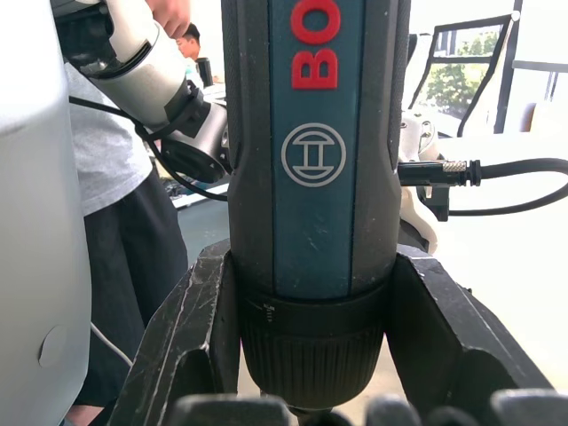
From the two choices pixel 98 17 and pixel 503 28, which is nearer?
pixel 98 17

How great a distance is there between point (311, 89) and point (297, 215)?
0.076 feet

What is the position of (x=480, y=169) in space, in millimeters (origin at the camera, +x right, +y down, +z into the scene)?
(72, -15, 126)

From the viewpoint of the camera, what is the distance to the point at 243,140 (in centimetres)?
6.7

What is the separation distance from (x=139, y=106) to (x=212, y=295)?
9.44 inches

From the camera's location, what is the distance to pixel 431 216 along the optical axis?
0.589 feet

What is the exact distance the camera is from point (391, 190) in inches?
2.68

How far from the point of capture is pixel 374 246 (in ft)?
0.23

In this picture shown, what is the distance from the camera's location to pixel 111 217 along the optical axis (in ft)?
1.92

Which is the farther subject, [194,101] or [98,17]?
[194,101]

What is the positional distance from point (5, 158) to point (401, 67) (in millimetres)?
139

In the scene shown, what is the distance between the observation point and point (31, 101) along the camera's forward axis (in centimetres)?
13.9

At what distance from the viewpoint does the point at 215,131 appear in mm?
295

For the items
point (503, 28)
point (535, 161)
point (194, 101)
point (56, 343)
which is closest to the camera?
point (535, 161)

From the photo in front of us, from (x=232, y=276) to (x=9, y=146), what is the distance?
0.360ft

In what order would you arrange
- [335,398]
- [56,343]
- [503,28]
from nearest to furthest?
[335,398] → [56,343] → [503,28]

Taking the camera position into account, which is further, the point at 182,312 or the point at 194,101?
the point at 194,101

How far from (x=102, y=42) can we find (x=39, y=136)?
0.347 feet

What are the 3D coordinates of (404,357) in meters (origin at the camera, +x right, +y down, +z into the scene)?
(0.027, 0.032, 0.077)

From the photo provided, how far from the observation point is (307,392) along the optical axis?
3.24 inches

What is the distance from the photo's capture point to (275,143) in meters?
0.06

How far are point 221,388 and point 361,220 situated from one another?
40mm

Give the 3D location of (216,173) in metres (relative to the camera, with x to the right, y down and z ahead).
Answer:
(-0.059, -0.034, 0.308)
